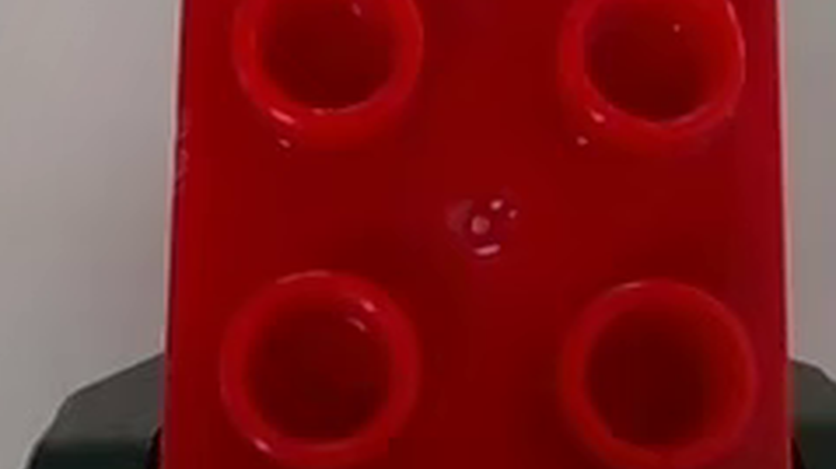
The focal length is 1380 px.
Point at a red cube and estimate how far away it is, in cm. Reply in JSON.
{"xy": [477, 215], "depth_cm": 7.3}
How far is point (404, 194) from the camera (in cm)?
7.3
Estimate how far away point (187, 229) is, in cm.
7.3
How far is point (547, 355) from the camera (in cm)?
7.2
